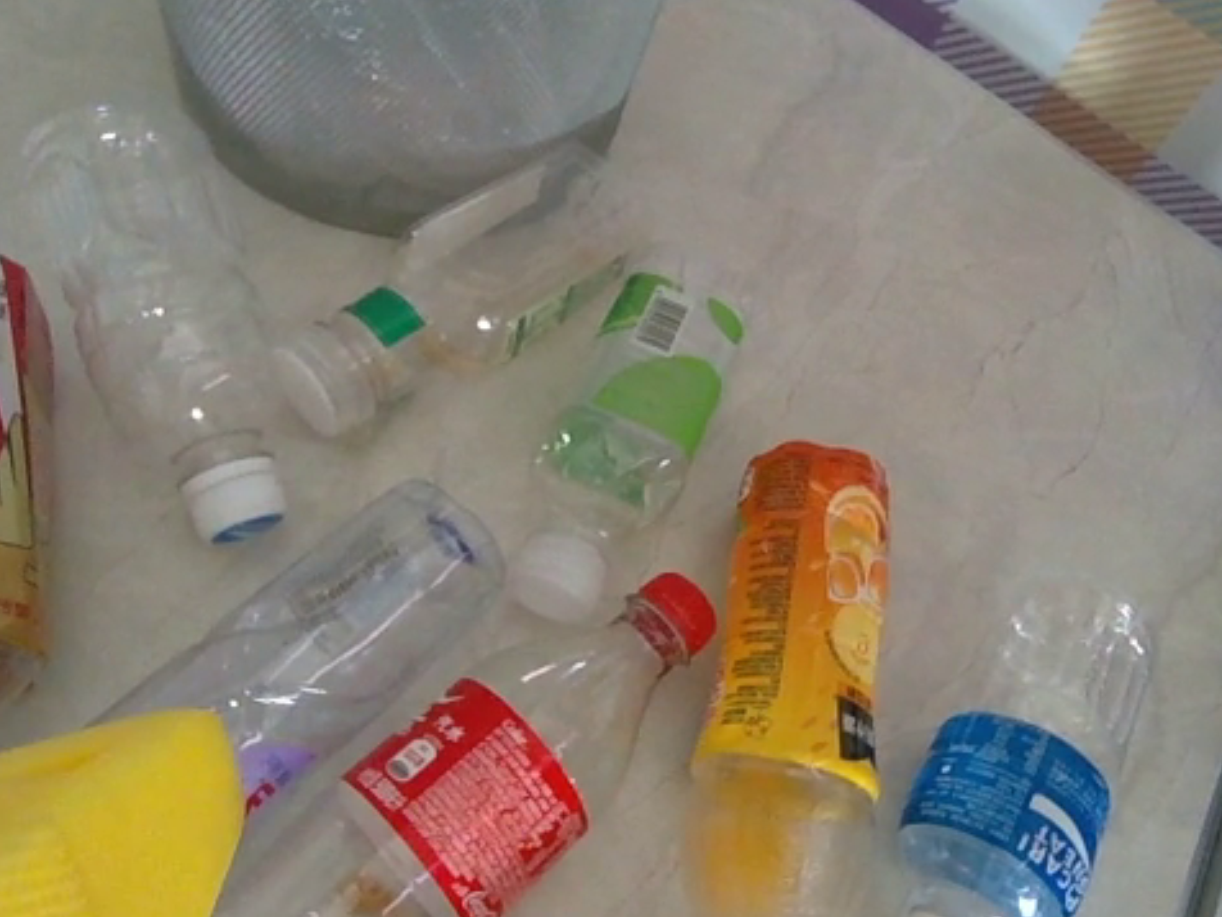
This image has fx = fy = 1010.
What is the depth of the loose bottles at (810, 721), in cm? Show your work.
Actual size ≈ 5.5 cm
Edge pixels: (708, 713), (874, 727)
Apparent size = sqrt((874 - 708)^2 + (727 - 713)^2) = 167 px
Distance = focal length * actual size / apparent size = 1010 * 5.5 / 167 = 33.3 cm
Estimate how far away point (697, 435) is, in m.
0.387
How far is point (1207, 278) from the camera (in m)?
0.622
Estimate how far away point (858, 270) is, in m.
0.533
